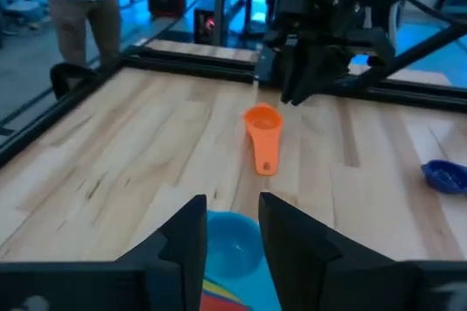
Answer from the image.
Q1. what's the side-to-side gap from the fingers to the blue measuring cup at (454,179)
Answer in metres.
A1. 0.32 metres to the right

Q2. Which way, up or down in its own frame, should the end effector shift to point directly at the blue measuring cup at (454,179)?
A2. down

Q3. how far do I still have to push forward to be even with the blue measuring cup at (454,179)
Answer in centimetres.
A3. ~25 centimetres

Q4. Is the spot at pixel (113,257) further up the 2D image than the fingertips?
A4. nope

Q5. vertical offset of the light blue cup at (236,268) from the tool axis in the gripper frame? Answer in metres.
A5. 0.11 metres down

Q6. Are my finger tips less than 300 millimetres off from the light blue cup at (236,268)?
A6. yep

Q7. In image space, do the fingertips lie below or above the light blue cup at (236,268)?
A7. above

